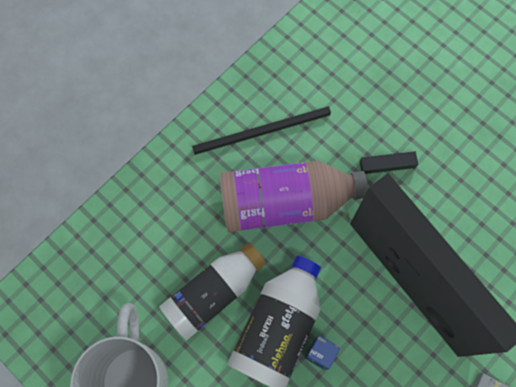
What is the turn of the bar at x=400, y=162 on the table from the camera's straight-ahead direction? 87°.
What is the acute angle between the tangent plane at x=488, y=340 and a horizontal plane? 90°.
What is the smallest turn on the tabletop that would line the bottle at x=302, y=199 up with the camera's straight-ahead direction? 87°.
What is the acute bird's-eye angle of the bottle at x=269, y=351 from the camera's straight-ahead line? 30°.
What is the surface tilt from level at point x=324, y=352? 0°.
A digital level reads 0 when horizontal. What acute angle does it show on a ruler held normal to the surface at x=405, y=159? 90°.
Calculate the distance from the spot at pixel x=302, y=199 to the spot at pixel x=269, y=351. 157 mm.
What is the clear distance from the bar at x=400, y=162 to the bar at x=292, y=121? 67 mm.
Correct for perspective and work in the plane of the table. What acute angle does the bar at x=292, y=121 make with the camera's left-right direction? 17°.
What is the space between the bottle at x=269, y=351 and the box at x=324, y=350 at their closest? 6 mm.
